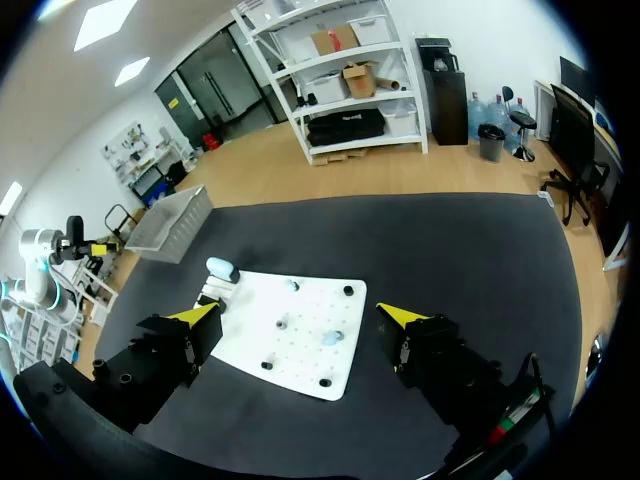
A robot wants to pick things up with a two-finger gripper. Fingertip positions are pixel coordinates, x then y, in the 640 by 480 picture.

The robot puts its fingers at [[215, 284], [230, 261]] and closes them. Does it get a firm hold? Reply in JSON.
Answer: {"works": true}

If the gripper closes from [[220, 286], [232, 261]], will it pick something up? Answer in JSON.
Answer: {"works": true}

